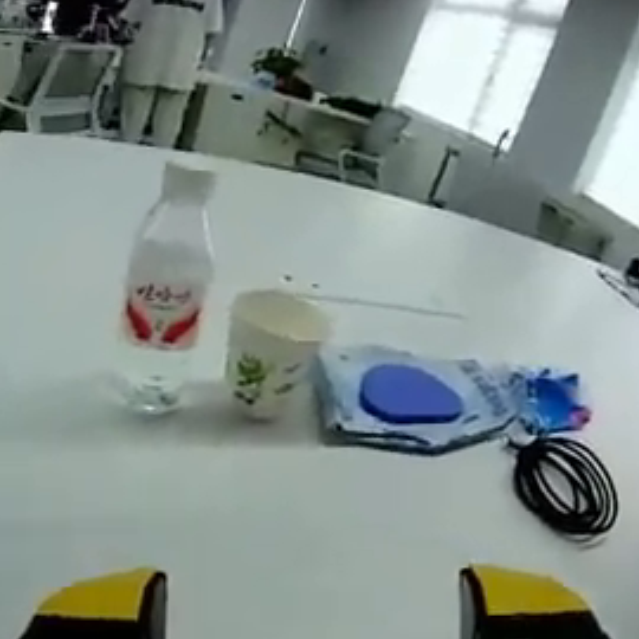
The real-world length of the paper cup @ (x=280, y=330) comes to approximately 3.7 in.
Side to side, the width of the paper cup @ (x=280, y=330) is about 2.4 in.
As the crow flies, the paper cup @ (x=280, y=330) to the blue lid @ (x=401, y=394) is 5.9 in.
Checking the paper cup @ (x=280, y=330) against the blue lid, the one with less depth is the paper cup.
